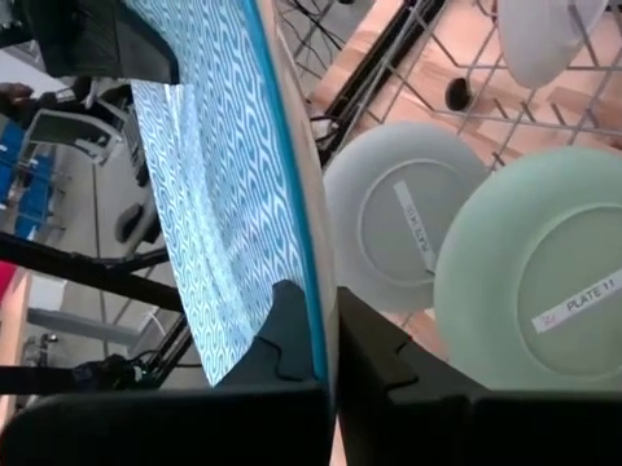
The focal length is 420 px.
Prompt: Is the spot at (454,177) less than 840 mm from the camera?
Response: Yes.

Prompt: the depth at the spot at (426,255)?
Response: 409 mm.

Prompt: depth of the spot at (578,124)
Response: 452 mm.

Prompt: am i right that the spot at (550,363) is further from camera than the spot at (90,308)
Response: No.

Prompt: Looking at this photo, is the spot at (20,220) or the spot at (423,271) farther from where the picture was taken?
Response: The spot at (20,220).

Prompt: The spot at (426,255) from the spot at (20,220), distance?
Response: 4561 mm.

